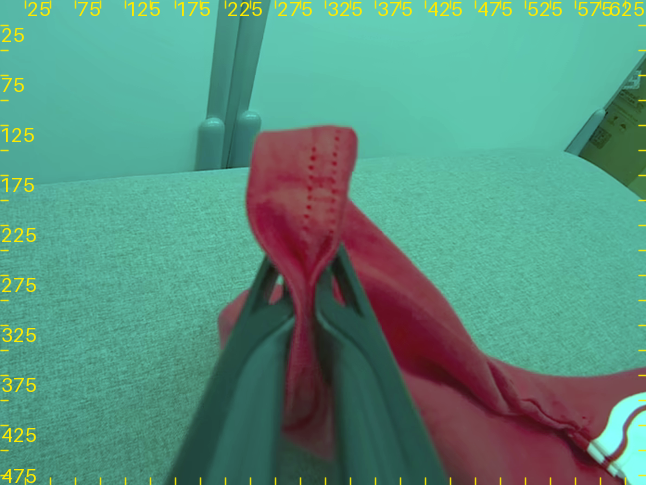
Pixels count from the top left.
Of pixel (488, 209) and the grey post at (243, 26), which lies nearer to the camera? pixel (488, 209)
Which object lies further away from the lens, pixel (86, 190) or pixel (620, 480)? pixel (86, 190)
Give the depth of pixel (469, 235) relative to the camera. around 38.5 cm
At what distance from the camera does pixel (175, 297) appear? around 26.2 cm
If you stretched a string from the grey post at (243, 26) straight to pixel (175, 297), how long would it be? around 40.2 cm
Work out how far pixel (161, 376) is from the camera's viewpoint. around 22.8 cm
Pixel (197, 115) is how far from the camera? around 59.0 cm
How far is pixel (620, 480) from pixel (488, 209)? around 23.4 cm
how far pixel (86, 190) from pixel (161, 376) around 16.0 cm
